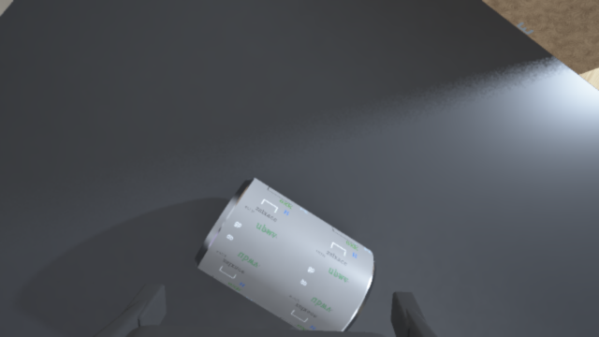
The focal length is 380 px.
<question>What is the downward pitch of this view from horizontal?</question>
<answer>84°</answer>
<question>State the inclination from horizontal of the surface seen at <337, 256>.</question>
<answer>36°</answer>
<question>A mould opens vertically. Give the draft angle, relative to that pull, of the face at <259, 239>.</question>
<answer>80°</answer>
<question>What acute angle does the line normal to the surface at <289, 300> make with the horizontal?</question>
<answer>61°</answer>
